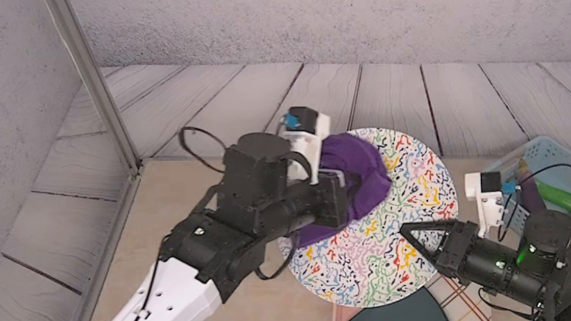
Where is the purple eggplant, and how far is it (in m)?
(529, 196), 1.142 m
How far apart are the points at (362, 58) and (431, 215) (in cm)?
49.5
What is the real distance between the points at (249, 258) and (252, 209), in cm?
5.2
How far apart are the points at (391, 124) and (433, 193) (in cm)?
51.8
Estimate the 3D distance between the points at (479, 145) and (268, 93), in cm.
50.9
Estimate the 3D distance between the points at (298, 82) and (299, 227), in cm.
58.2
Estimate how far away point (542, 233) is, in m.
0.554
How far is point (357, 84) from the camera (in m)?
1.120
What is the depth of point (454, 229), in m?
0.657
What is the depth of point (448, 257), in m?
0.627
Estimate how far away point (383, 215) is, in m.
0.713
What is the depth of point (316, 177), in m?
0.629
